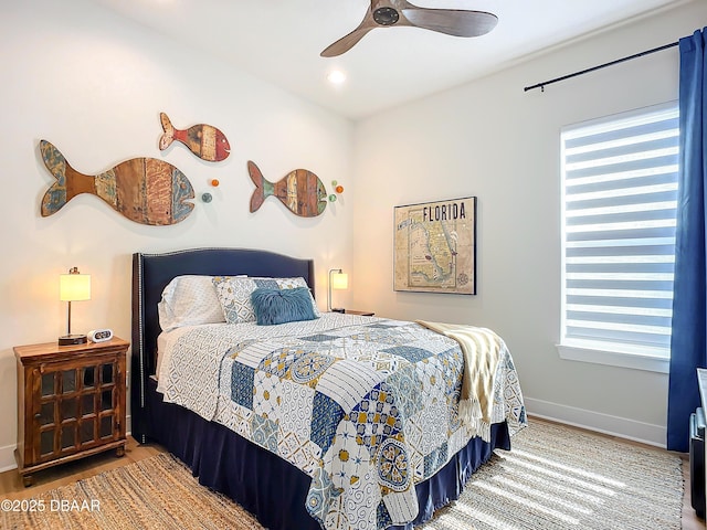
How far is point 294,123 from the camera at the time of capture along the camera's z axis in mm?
4156

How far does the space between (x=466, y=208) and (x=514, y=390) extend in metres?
1.84

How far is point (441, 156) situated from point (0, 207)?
11.6 ft

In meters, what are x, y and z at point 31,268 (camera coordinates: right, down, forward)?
(-2.05, 0.02, 2.50)

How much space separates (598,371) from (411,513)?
7.34 feet

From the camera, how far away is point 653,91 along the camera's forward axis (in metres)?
2.80

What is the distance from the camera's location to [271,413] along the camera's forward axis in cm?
180

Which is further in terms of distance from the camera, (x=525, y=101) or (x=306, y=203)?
(x=306, y=203)

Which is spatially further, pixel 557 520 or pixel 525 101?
pixel 525 101

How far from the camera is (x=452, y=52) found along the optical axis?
3.29 m

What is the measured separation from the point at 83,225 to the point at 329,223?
243 centimetres

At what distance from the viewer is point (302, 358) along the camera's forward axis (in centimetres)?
184

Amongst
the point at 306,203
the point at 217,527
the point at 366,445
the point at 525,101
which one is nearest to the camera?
the point at 366,445

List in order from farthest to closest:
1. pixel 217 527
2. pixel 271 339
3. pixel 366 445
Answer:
pixel 271 339 > pixel 217 527 > pixel 366 445

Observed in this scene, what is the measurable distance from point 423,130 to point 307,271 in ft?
6.33

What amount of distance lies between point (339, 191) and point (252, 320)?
216cm

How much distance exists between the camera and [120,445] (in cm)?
251

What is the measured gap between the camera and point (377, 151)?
4.59 m

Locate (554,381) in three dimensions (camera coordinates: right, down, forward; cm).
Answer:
(166, 96, 324)

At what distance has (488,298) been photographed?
3645 millimetres

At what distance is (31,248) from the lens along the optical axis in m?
2.50

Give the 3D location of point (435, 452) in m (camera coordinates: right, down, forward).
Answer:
(0.39, 0.89, 1.87)

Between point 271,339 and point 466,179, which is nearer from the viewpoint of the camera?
point 271,339
